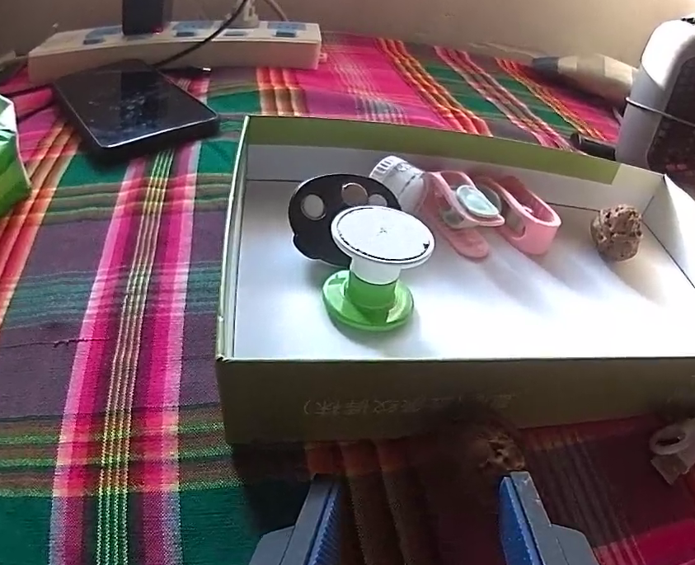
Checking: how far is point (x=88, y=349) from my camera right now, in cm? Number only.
15.6
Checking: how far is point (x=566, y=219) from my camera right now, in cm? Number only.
25.9
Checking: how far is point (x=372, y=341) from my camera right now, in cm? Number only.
17.1
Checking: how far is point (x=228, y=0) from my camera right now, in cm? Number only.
48.7
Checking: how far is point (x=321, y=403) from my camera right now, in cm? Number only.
12.6
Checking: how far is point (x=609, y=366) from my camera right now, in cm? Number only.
13.2
